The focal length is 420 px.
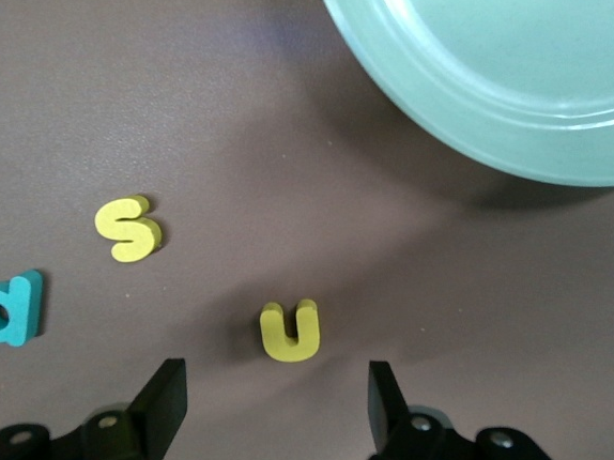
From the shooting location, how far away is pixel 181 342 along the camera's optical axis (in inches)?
6.95

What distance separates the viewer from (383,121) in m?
0.153

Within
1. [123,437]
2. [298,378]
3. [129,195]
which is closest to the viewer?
[123,437]

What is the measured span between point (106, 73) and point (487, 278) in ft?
0.548

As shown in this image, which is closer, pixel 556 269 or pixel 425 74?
pixel 425 74

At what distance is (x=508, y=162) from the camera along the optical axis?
0.423 ft

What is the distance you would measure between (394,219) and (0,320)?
16.8cm

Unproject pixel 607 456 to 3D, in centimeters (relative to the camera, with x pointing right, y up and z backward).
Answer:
(13.8, -10.4, -19.0)

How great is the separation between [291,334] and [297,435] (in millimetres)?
51

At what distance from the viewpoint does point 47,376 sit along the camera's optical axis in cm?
18.1

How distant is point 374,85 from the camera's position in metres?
0.150

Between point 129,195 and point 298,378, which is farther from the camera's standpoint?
point 298,378

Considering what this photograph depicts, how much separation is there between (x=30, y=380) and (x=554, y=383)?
231 millimetres

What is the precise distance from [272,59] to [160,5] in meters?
0.043

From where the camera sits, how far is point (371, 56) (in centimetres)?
12.1

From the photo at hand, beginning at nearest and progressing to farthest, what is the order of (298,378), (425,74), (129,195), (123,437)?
(123,437), (425,74), (129,195), (298,378)

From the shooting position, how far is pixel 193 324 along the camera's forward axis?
0.174m

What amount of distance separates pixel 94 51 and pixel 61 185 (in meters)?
0.052

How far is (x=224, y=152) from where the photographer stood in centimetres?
15.7

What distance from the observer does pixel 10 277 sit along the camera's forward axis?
0.555 feet

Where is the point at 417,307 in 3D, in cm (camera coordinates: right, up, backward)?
(4.6, -3.2, -17.2)

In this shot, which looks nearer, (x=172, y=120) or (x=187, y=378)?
(x=172, y=120)

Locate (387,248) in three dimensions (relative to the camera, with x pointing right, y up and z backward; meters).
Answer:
(0.032, -0.007, -0.166)
